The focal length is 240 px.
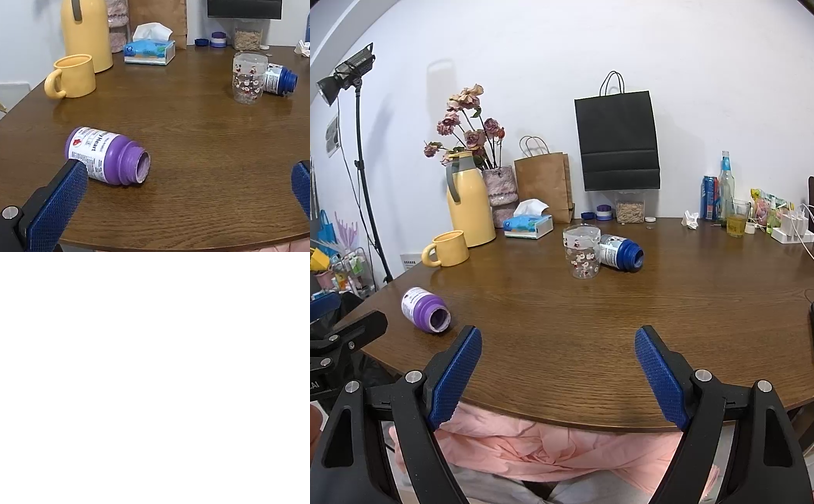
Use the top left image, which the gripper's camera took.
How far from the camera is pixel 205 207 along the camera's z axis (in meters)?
0.261

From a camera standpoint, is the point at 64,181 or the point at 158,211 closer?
the point at 64,181

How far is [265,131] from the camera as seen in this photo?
14.56 inches

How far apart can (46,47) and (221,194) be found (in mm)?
960

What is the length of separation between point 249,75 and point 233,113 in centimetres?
7.7

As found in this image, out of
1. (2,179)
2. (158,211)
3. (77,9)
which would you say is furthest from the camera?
(77,9)

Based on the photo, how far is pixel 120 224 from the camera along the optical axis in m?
0.251

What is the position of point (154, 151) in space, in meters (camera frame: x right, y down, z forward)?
(-0.001, 0.038, 0.355)

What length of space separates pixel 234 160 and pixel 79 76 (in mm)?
368

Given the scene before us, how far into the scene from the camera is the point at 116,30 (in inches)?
30.84

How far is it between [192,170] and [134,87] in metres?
0.296

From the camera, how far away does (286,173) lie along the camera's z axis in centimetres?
28.4

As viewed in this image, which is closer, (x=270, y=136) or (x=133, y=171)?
(x=133, y=171)

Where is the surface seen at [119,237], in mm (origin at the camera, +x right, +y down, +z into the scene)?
(-40, 119, 237)

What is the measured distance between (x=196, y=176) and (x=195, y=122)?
130 mm

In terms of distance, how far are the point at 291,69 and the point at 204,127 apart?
40.6 centimetres

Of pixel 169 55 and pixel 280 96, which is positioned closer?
pixel 280 96

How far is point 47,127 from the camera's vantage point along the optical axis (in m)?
0.429

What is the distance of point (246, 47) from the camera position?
763 mm

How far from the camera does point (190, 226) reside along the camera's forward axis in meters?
0.242

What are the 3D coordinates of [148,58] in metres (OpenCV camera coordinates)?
(-0.019, -0.190, 0.670)

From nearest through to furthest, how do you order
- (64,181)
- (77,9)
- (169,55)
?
(64,181) < (77,9) < (169,55)

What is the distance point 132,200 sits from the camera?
282 mm
